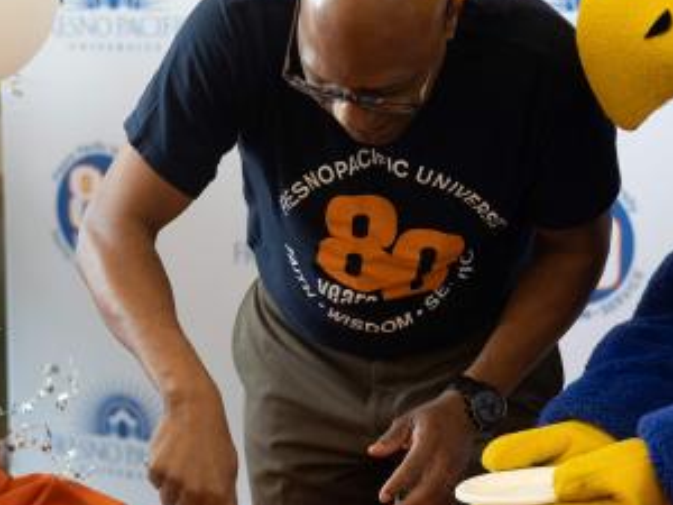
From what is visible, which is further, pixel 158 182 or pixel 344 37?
pixel 158 182

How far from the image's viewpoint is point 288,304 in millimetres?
1858

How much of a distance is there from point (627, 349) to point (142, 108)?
679mm

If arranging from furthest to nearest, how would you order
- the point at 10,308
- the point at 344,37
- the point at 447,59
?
the point at 10,308 → the point at 447,59 → the point at 344,37

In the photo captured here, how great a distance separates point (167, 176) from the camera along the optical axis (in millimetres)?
1711

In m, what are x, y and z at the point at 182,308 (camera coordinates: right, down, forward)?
(-0.31, 0.11, 2.92)

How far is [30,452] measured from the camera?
10.6 feet

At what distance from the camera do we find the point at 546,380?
1899 mm

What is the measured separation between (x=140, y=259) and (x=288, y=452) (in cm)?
36

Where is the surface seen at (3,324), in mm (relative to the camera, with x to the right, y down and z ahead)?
(-779, 168, 3372)

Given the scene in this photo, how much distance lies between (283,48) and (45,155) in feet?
5.35

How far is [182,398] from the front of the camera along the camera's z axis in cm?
152

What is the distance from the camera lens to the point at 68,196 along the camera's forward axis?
10.3 feet

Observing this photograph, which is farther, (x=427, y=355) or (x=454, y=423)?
(x=427, y=355)

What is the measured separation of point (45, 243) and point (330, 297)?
156cm

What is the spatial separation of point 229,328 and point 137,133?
118cm

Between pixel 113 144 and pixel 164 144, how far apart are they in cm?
141

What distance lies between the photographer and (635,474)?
3.65 feet

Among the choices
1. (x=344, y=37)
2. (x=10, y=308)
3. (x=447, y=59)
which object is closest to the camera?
(x=344, y=37)

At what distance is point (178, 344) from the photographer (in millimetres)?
1606

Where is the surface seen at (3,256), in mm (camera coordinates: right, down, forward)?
(-792, 11, 3436)

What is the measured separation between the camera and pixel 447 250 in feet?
5.56
